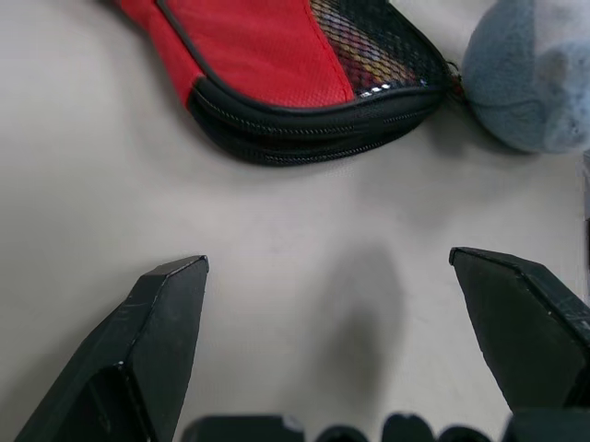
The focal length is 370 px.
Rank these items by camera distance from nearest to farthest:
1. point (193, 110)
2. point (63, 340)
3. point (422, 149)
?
point (63, 340), point (193, 110), point (422, 149)

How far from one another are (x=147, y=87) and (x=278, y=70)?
49 mm

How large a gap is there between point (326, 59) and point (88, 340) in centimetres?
12.8

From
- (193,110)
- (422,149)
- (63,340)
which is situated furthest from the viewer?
(422,149)

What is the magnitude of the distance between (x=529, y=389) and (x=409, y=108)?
11.5cm

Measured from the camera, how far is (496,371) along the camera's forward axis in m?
0.081

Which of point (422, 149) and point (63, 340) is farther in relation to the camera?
point (422, 149)

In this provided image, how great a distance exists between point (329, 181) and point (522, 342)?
87mm

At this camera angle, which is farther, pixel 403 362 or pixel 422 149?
pixel 422 149

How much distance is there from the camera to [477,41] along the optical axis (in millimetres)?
167

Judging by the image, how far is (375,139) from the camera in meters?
0.150

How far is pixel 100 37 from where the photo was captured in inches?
5.45

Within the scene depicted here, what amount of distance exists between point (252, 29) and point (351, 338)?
0.394 ft

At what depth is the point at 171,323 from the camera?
0.075 metres

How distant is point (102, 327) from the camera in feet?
0.213

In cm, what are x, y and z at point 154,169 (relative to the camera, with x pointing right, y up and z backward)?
(-4.7, 1.8, -12.0)

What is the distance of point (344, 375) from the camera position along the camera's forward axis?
0.359ft

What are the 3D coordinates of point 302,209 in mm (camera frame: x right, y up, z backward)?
(3, 5, -131)

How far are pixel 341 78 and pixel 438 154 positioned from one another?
0.206 feet

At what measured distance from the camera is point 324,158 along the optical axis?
0.140 metres

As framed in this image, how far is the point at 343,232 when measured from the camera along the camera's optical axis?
0.133 m

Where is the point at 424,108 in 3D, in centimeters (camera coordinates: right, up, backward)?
(5.6, 5.0, -15.7)
